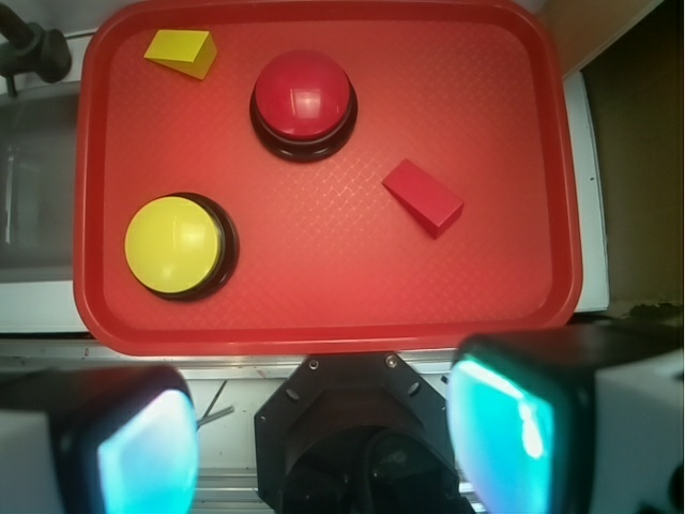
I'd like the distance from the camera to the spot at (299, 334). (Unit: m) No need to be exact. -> 0.28 m
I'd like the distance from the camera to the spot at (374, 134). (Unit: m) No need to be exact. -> 0.29 m
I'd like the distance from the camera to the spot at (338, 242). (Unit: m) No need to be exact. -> 0.29 m
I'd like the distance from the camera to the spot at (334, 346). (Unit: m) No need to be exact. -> 0.27 m
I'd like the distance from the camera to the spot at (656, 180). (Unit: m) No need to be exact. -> 0.25 m
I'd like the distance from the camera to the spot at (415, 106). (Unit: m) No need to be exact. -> 0.30 m
